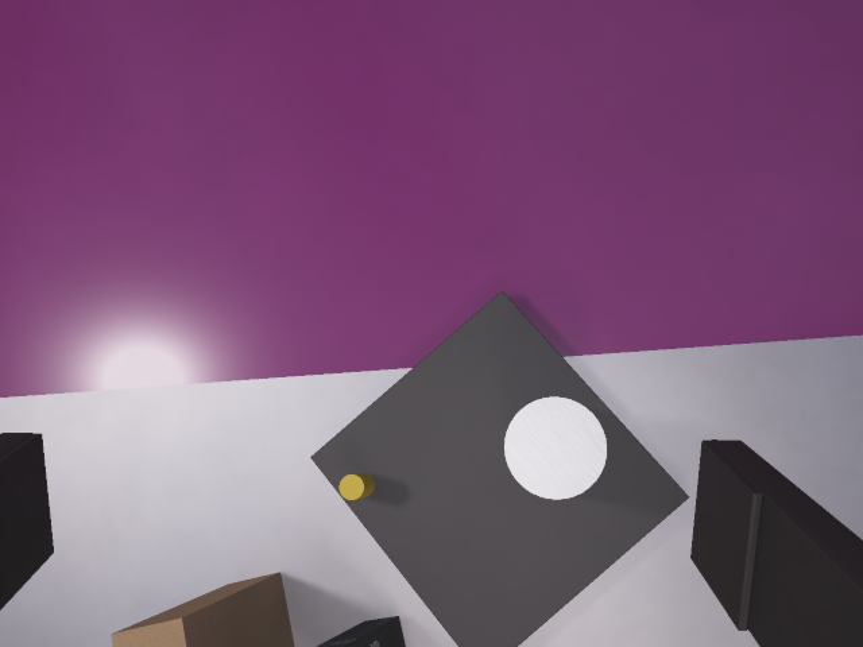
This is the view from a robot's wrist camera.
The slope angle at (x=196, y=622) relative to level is 90 deg.
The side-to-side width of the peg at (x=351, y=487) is 0.5 inches.
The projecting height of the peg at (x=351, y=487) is 1.0 inches.
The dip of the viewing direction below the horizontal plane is 78 deg.
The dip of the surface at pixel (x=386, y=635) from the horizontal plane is 71 deg.
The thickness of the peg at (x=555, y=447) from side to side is 1.8 inches.
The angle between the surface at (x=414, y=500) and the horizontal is 0 deg.
